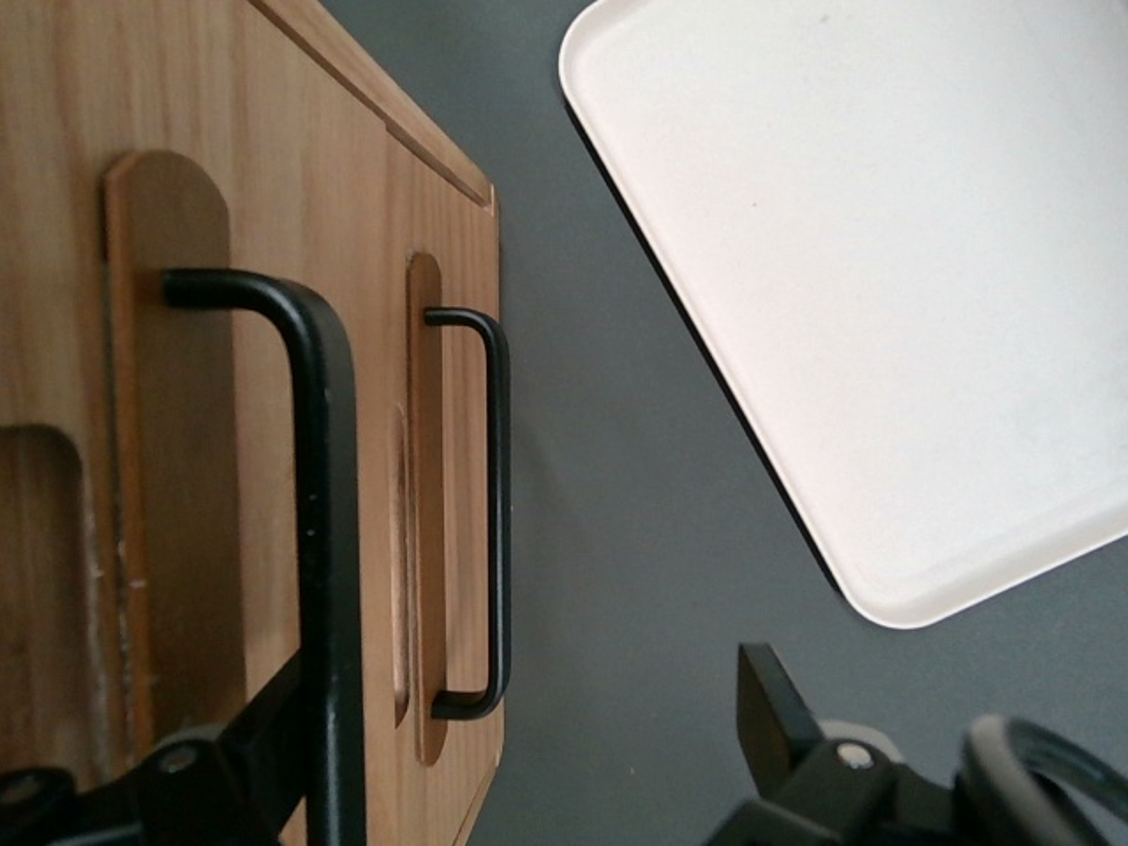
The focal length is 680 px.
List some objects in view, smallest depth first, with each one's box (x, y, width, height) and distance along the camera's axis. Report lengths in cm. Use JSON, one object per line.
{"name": "wooden cabinet", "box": [0, 0, 502, 844], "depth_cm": 18.8}
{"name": "white tray", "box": [560, 0, 568, 627], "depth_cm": 35.9}

